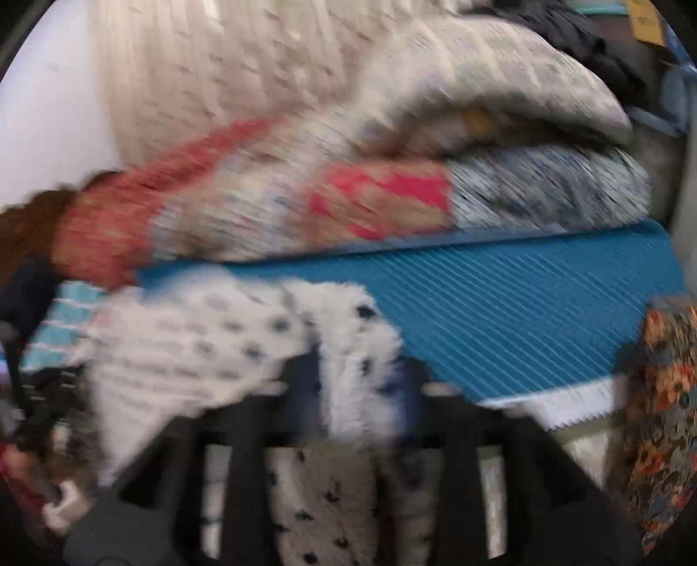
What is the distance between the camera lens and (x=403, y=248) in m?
0.431

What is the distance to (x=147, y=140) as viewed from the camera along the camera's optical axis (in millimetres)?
946

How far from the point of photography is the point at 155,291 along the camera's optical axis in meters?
0.538

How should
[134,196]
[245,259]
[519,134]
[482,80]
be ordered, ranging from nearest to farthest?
1. [482,80]
2. [519,134]
3. [245,259]
4. [134,196]

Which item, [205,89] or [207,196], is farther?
[205,89]

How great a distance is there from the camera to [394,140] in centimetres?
42.5

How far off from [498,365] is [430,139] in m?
0.365

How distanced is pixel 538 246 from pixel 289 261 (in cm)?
43.0

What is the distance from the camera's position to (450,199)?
0.387 m

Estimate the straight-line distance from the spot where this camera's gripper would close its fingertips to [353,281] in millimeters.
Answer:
280

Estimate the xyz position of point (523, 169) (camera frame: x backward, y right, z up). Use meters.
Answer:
(-0.364, 0.289, 0.180)

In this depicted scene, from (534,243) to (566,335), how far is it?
174 mm

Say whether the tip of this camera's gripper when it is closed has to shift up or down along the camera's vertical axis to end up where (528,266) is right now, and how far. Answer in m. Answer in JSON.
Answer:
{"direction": "up", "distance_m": 0.050}

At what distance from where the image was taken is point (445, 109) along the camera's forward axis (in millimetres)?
346

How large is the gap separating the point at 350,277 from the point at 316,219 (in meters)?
0.111

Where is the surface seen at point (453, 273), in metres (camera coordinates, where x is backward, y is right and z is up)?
(-0.366, 0.144, 0.003)

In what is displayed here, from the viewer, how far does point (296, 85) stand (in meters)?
0.794

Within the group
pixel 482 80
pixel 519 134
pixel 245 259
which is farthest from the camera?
pixel 245 259

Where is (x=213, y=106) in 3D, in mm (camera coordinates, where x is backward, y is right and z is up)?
(-846, -579, 701)

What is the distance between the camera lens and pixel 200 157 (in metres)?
0.770

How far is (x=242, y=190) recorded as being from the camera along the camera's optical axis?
1.622ft

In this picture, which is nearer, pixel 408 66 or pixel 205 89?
pixel 408 66

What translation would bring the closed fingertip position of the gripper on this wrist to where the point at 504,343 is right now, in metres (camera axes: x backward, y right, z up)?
(-0.136, 0.171, -0.040)

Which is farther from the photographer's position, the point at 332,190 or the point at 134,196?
the point at 134,196

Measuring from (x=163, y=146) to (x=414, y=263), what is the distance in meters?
1.339

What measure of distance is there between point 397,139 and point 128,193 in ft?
3.258

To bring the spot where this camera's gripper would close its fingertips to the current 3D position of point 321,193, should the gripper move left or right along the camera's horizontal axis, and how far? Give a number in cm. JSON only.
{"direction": "left", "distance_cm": 5.4}
